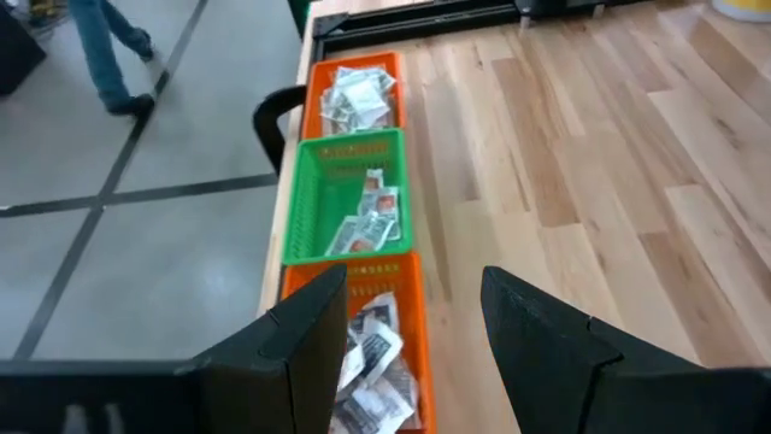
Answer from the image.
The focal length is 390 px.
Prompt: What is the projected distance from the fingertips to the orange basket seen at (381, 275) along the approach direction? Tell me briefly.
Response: The orange basket seen at (381, 275): 20.4 cm.

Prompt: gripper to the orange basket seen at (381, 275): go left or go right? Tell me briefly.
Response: Confirmed: left.

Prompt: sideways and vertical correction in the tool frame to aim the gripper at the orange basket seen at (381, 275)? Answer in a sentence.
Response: It's 1.7 cm left and 10.4 cm down.

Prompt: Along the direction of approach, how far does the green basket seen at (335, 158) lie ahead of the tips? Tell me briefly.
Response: About 32.8 cm along the axis.

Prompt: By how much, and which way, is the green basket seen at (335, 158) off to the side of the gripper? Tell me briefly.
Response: 6.9 cm left or so.

